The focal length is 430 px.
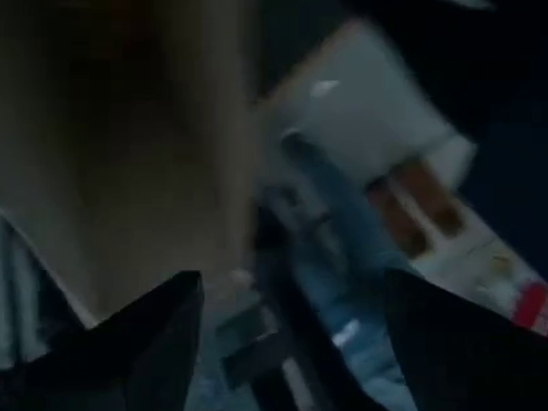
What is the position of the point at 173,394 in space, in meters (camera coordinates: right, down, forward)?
(-0.019, 0.036, 0.080)

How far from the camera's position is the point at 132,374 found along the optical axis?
59 millimetres

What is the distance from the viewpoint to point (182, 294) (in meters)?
0.09

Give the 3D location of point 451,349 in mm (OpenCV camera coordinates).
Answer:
(31, 26, 76)

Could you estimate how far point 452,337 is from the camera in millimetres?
75

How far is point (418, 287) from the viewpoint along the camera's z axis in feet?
0.30

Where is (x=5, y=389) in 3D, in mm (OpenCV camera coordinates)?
(-22, 15, 34)

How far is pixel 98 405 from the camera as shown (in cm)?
5.0

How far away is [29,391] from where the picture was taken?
0.04 metres

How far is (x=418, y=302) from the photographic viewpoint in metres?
0.09

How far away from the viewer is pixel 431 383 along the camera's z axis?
83 mm

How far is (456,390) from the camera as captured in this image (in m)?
0.07
